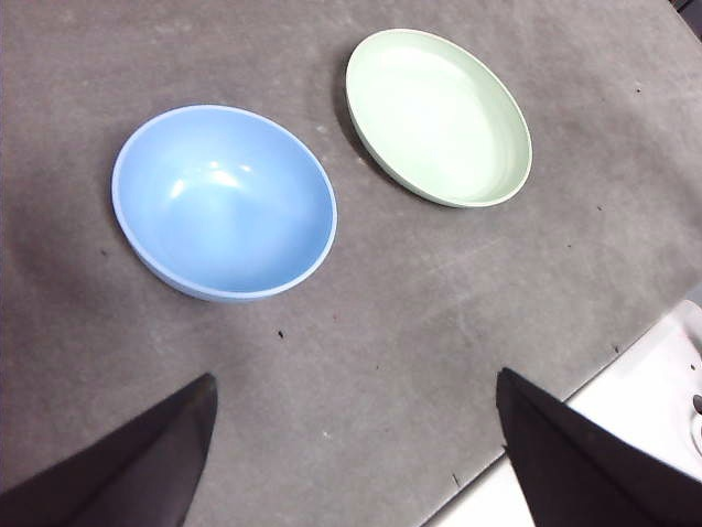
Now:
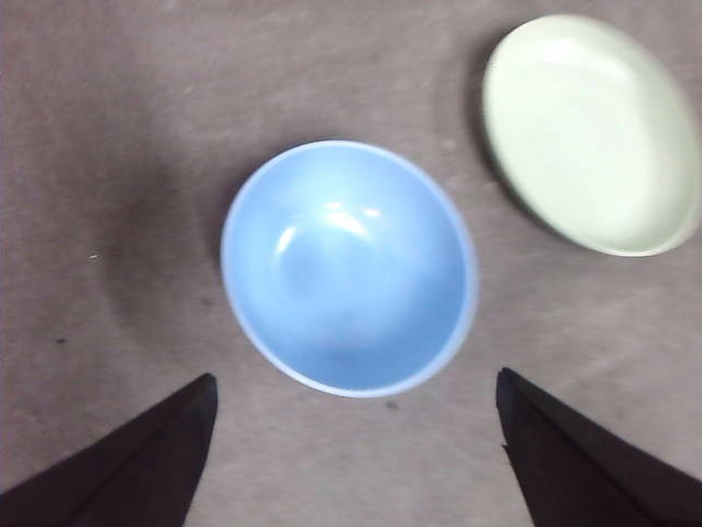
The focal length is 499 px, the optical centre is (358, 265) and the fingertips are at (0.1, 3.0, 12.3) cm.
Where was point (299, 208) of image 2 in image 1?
[183, 166]
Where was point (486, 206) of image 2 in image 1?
[356, 176]
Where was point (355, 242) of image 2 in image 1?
[235, 195]
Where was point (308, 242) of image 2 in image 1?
[193, 195]
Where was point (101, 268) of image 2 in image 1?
[4, 225]
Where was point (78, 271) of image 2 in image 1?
out of view
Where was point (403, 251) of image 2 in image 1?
[277, 202]
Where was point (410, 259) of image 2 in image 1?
[284, 207]
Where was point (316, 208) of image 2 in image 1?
[199, 167]
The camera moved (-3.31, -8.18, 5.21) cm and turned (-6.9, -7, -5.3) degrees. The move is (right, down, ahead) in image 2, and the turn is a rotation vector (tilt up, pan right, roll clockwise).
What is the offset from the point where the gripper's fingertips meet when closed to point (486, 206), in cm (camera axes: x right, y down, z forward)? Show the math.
Match in image 1: (356, 176)
Lens distortion: small
Without the rotation = (356, 176) rotated by (6.9, 7, 5.3) degrees = (430, 114)
Disparity in y = 114 - 206 = -92 px
Pixels from centre = 114 - 265 = -151 px
Depth = (focal length · move down - pixels from centre · move ahead) / disparity = (499 · (-8.18) - (-151) · 5.21) / (-92) = (-4081.82 - (-786.71)) / (-92) = -3295.11 / (-92) = 35.8 cm
Right of the camera = (x - centre x) · depth / focal length = (486 - 358) · 35.8 / 499 = 9.2 cm
Down from the camera = (y - centre y) · depth / focal length = (206 - 265) · 35.8 / 499 = -4.2 cm
From the fingertips = (right, down, depth) - fingertips = (9.2, -4.2, 35.8) - (0.1, 3.0, 12.3) = (9.1, -7.2, 23.5) cm
Would closing now pinch that exact spot? no
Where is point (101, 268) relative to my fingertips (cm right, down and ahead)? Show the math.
Match in image 1: (4, 225)
Lens distortion: small
Without the rotation = (4, 225) rotated by (6.9, 7, 5.3) degrees = (90, 141)
Disparity in y = 141 - 268 = -127 px
Pixels from centre = 141 - 265 = -124 px
Depth = (focal length · move down - pixels from centre · move ahead) / disparity = (499 · (-8.18) - (-124) · 5.21) / (-127) = (-4081.82 - (-646.04)) / (-127) = -3435.78 / (-127) = 27.1 cm
Right of the camera = (x - centre x) · depth / focal length = (101 - 358) · 27.1 / 499 = -14.0 cm
Down from the camera = (y - centre y) · depth / focal length = (268 - 265) · 27.1 / 499 = 0.2 cm
From the fingertips = (right, down, depth) - fingertips = (-14.0, 0.2, 27.1) - (0.1, 3.0, 12.3) = (-14.1, -2.8, 14.8) cm
Would closing now pinch that exact spot? no
